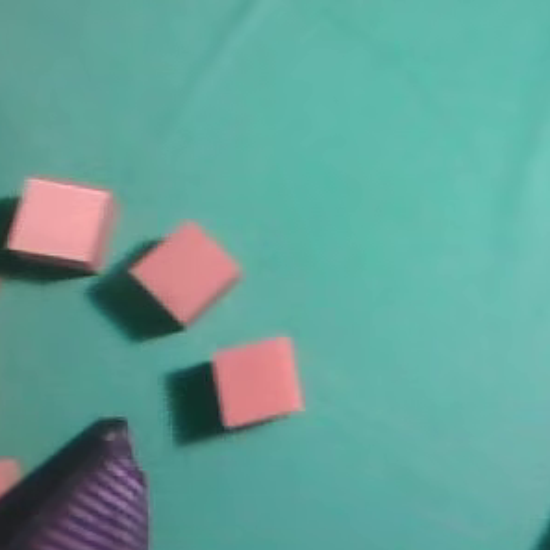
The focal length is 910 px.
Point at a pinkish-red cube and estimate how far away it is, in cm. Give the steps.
Pixel: (186, 271)
Opposite edges: (158, 300), (215, 242)
Apparent size = sqrt((215 - 158)^2 + (300 - 242)^2) = 81 px
True size: about 3.2 cm
Distance from the camera = focal length * true size / apparent size = 910 * 3.2 / 81 = 36.0 cm
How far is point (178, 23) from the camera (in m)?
0.415
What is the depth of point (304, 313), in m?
0.394
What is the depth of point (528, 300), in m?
0.410
